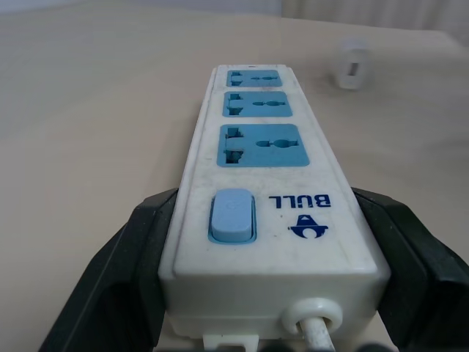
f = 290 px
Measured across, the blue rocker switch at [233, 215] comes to 12 millimeters.
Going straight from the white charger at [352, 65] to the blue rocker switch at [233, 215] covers 236 millimeters.
